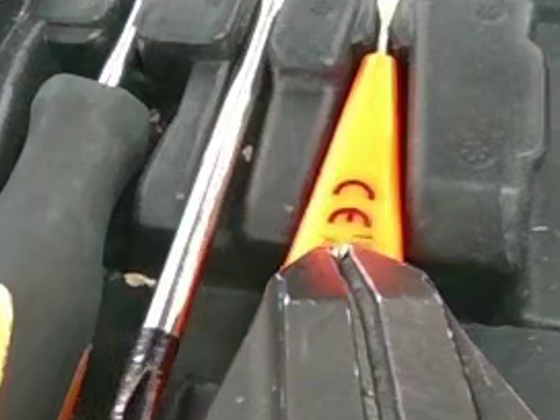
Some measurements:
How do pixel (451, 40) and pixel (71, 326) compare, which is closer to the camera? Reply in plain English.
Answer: That would be pixel (71, 326).
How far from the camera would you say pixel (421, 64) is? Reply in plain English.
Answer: Somewhere near 12 cm.
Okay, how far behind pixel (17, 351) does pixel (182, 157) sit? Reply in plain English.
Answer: 2 cm, approximately.
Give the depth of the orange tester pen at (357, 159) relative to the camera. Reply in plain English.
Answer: That's 11 cm.
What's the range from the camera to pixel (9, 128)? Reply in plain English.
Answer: Close to 12 cm.
